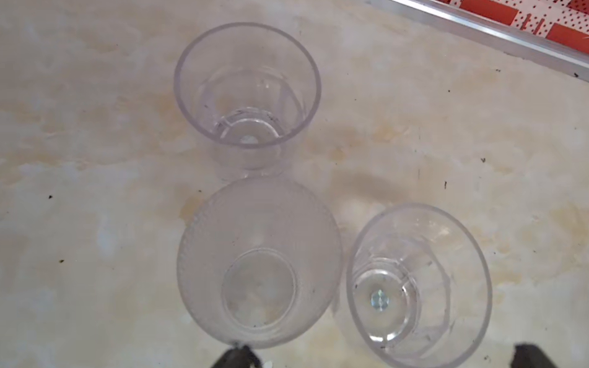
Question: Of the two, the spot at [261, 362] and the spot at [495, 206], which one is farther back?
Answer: spot at [495, 206]

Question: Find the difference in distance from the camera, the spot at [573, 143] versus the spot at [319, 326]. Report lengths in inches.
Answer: 2.8

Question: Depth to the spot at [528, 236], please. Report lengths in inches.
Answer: 13.2

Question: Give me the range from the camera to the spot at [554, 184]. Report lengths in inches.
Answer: 14.0

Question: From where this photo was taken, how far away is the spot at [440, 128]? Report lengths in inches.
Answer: 14.4

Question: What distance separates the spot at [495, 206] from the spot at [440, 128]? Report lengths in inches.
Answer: 3.2

